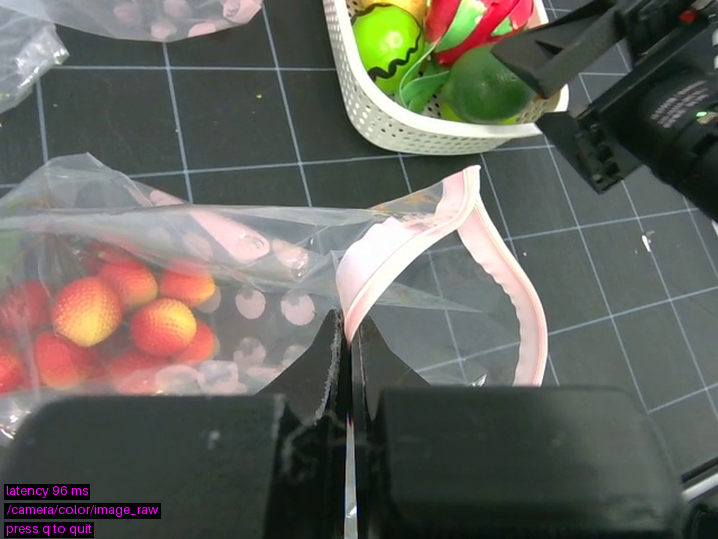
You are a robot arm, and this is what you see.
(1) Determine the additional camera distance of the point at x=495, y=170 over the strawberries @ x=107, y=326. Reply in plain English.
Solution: Relative to the strawberries @ x=107, y=326, the point at x=495, y=170 is further back by 190 mm.
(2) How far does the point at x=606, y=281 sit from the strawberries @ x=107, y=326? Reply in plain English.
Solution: The distance from the strawberries @ x=107, y=326 to the point at x=606, y=281 is 505 mm.
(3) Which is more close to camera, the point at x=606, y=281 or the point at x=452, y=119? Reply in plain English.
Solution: Between the point at x=606, y=281 and the point at x=452, y=119, the one that comes first in depth is the point at x=452, y=119.
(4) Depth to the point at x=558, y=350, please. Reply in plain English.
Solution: The camera is separated from the point at x=558, y=350 by 457 mm.
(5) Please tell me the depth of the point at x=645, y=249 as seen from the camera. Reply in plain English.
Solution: The estimated depth of the point at x=645, y=249 from the camera is 543 mm.
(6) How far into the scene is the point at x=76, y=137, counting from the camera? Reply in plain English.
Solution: As far as I can tell, the point at x=76, y=137 is 362 mm from the camera.
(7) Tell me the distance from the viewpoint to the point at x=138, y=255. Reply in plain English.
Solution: Relative to the camera, the point at x=138, y=255 sits at a depth of 322 mm.
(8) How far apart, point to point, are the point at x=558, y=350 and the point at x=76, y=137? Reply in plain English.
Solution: The point at x=76, y=137 lies at a distance from the point at x=558, y=350 of about 492 mm.
